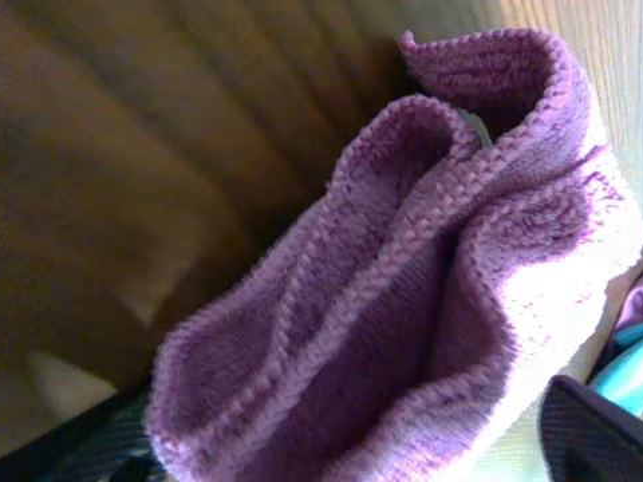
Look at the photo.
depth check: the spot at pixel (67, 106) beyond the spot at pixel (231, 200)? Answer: Nope
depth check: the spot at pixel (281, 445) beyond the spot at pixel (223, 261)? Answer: Nope
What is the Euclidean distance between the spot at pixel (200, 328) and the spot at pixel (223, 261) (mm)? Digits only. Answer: 17
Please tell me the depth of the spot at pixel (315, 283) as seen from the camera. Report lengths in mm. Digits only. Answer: 80
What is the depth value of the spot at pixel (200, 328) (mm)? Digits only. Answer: 87
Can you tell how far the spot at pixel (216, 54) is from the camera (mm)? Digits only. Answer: 80
